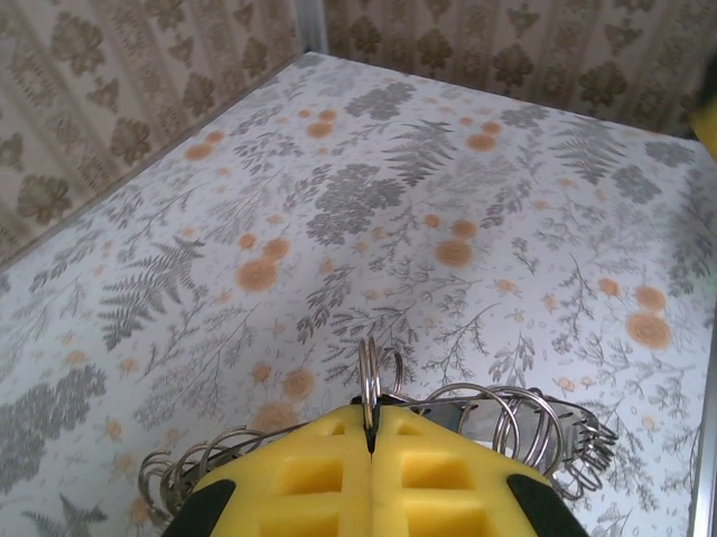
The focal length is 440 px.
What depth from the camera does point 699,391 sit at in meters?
0.38

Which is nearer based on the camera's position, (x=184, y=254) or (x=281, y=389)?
(x=281, y=389)

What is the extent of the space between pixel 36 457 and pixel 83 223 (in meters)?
0.30

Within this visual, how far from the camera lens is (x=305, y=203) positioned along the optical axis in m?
0.56

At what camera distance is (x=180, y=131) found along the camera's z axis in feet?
2.29

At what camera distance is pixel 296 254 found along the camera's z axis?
0.50 metres

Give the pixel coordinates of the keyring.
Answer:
(365, 375)

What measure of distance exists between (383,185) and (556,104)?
1.190 feet

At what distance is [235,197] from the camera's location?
571mm

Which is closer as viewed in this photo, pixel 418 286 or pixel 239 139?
pixel 418 286

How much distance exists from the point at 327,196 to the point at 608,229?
33.8 centimetres

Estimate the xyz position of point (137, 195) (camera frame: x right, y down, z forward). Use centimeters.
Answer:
(-30.4, -10.0, 58.6)

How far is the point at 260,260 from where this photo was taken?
0.50 m

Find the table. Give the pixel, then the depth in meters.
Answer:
(448, 224), 0.519 meters

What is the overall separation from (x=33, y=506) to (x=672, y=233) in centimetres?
67.2

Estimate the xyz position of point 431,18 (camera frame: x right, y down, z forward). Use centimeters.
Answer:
(11.7, -42.1, 72.6)

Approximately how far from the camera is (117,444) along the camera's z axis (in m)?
0.37

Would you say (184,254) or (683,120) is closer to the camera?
(184,254)

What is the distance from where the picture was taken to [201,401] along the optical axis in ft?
1.29
